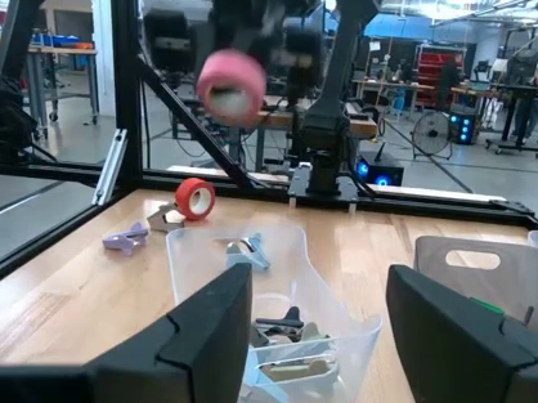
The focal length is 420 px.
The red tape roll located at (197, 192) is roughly 2.5 inches across.
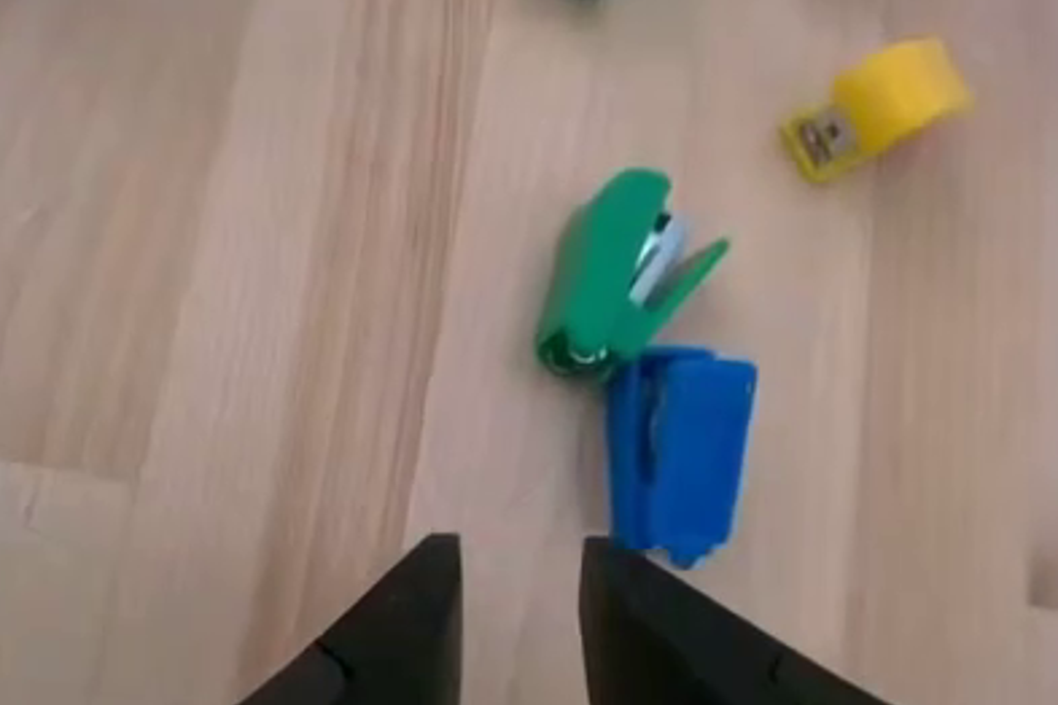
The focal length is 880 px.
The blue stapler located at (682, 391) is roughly 0.9 inches across.
